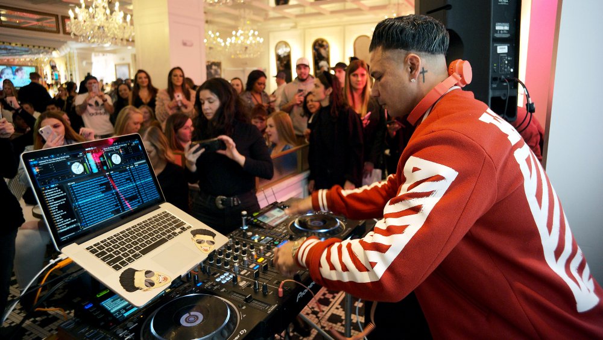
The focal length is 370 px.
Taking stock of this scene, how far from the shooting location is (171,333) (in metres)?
0.93

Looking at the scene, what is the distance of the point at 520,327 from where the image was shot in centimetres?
98

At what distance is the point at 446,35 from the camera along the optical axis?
42.1 inches

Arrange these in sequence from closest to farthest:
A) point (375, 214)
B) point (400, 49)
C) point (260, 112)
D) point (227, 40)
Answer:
point (400, 49)
point (375, 214)
point (260, 112)
point (227, 40)

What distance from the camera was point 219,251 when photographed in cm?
137

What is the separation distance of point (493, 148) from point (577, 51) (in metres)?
1.29

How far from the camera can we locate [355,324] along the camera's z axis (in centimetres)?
246

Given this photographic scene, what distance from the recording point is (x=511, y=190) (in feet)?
3.01

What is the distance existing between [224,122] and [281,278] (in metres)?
1.26

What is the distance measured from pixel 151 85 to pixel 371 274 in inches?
179

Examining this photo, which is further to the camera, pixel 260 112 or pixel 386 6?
pixel 386 6

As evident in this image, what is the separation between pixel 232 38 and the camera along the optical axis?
381 inches

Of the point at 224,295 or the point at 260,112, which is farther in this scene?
the point at 260,112

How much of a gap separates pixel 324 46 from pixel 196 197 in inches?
434

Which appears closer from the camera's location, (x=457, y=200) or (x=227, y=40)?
(x=457, y=200)

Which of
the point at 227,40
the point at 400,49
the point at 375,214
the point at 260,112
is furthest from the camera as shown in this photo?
the point at 227,40

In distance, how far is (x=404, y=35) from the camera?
3.32ft

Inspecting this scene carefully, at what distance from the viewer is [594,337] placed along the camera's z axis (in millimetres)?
1002

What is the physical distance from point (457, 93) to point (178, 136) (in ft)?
7.99

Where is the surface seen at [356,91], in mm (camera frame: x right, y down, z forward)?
(561, -794, 3805)

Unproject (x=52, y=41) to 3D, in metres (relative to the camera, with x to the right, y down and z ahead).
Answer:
(-2.18, -1.13, 3.27)

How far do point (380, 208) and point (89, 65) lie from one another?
12.6 ft

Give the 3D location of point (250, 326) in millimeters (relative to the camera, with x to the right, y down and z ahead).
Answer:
(-133, 408, 977)
